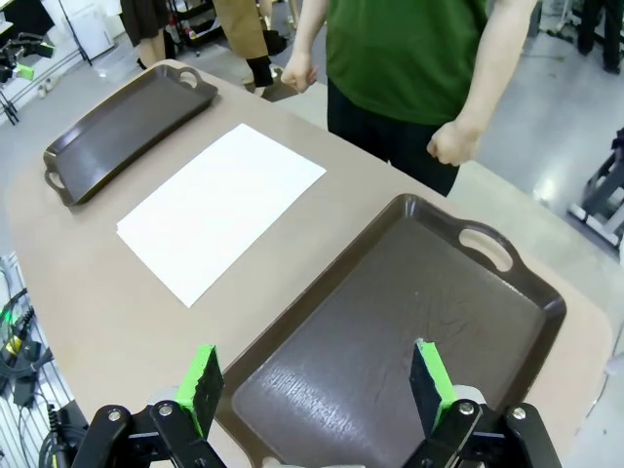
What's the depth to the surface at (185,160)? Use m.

The depth is 0.599 metres.

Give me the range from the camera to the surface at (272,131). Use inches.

Maybe 24.3 inches.

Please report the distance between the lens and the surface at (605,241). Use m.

It's 1.392 metres away.

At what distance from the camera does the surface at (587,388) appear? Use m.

Estimated at 0.332 metres.

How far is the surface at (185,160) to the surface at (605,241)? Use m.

1.941 metres or so.

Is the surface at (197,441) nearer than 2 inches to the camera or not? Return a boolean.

False

